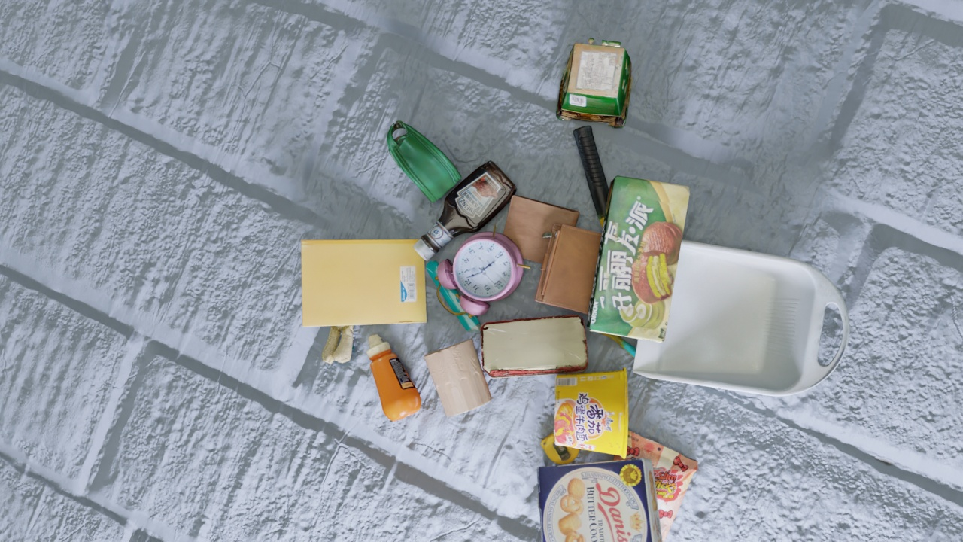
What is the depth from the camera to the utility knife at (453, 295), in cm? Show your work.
Opposite edges: (426, 263), (476, 331)
True span across the view ~ 14.4 cm
Span in pixels = sqrt((476 - 426)**2 + (331 - 263)**2) = 84 px
Focal length ~ 690 px
Depth = focal length * true span / span in pixels = 690 * 14.4 / 84 = 118.3 cm
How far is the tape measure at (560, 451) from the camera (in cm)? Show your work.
Opposite edges: (541, 440), (574, 460)
True span across the view ~ 6.3 cm
Span in pixels = sqrt((574 - 541)**2 + (460 - 440)**2) = 39 px
Depth = focal length * true span / span in pixels = 690 * 6.3 / 39 = 111.5 cm
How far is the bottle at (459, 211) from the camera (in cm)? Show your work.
Opposite edges: (416, 251), (505, 173)
True span across the view ~ 19.8 cm
Span in pixels = sqrt((505 - 416)**2 + (251 - 173)**2) = 118 px
Depth = focal length * true span / span in pixels = 690 * 19.8 / 118 = 115.8 cm
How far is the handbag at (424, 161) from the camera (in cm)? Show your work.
Opposite edges: (391, 126), (449, 190)
True span across the view ~ 14.2 cm
Span in pixels = sqrt((449 - 391)**2 + (190 - 126)**2) = 86 px
Depth = focal length * true span / span in pixels = 690 * 14.2 / 86 = 113.9 cm
